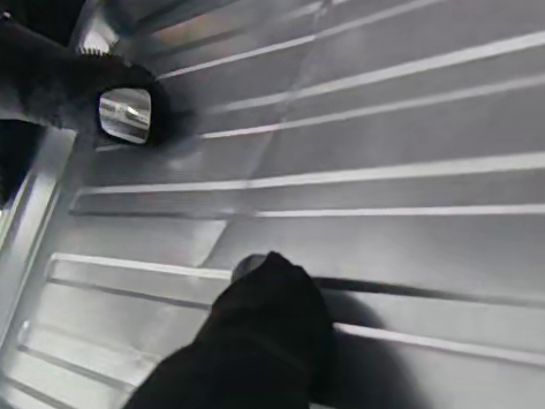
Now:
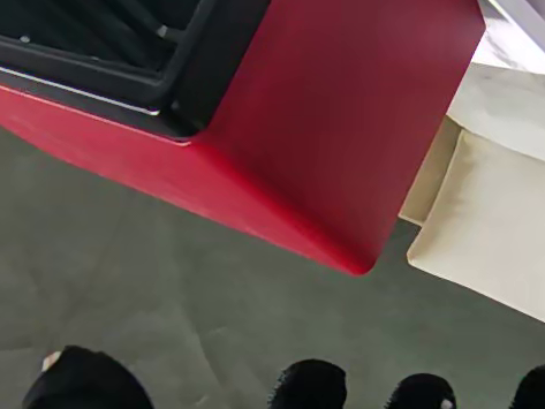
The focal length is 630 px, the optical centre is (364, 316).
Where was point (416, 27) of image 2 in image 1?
out of view
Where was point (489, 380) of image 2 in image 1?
out of view
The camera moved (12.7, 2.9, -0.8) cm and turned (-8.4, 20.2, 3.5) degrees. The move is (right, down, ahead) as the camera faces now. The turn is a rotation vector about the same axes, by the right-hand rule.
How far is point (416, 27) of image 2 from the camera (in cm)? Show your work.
Same point in image 1: out of view, so can't triangulate
Estimated depth ≈ 32.6 cm
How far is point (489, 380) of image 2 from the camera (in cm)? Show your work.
Same point in image 1: out of view, so can't triangulate
Estimated depth ≈ 60.4 cm
